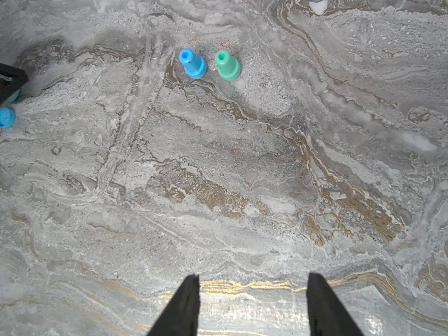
Along the gripper's forward direction, how far do the fingertips have left to the blue cap at pixel (5, 117), in inches?

Approx. 10.5 inches.

Along the gripper's forward direction, how far do the fingertips have left to the blue stamp at pixel (193, 62), in inches?

Approx. 9.3 inches.

In image space from the wrist cam, does the gripper go up or down toward the blue stamp at pixel (193, 62)?

Go up to aim at the blue stamp at pixel (193, 62).

is the blue stamp at pixel (193, 62) on the gripper's right side
Reply YES or NO.

NO

how far sideways is the blue cap at pixel (5, 117) from the tool tip
Give it in inches.

Roughly 13.6 inches left for the blue cap at pixel (5, 117).

